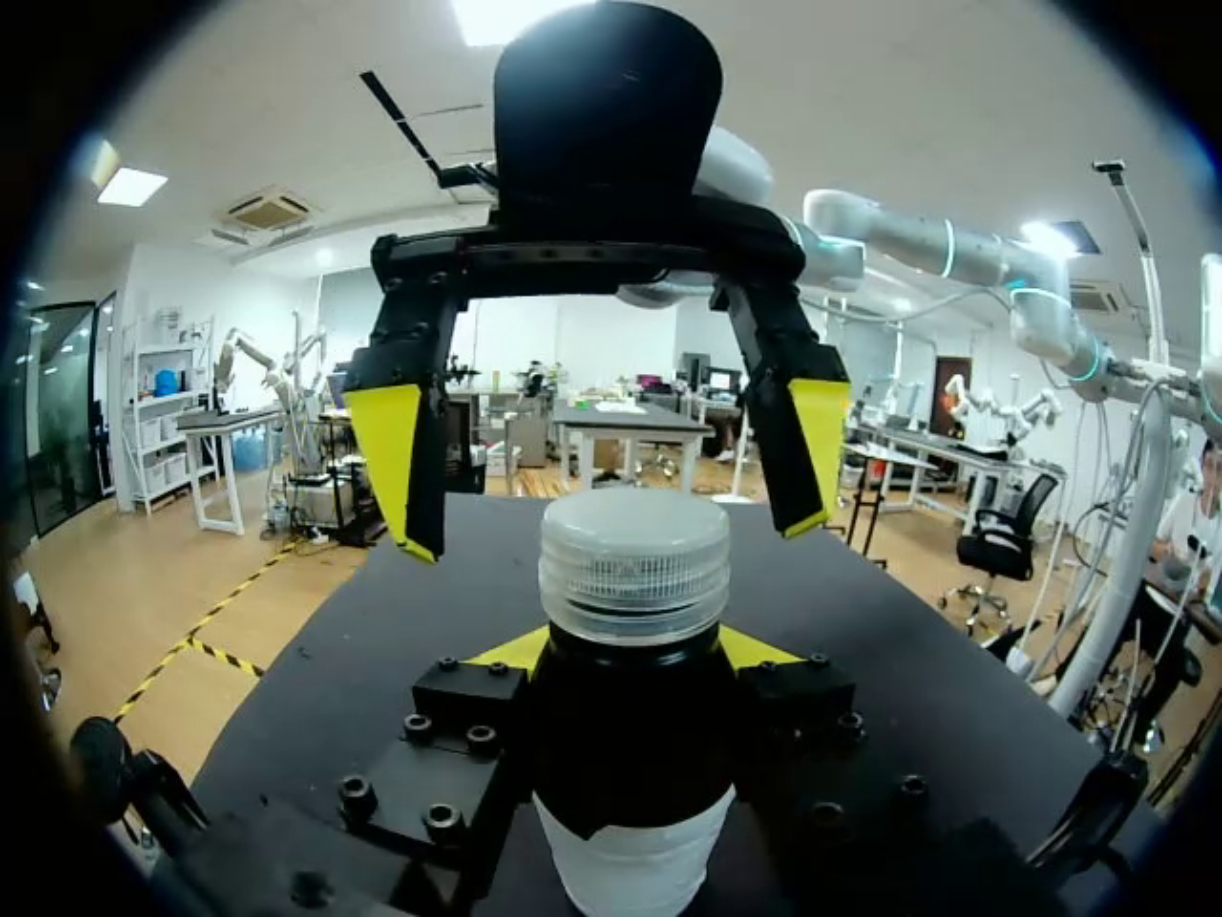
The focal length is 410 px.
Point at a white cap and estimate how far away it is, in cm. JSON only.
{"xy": [634, 558], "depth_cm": 6.9}
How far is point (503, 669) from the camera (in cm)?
7.3
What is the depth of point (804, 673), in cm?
6.9
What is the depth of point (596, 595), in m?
0.072
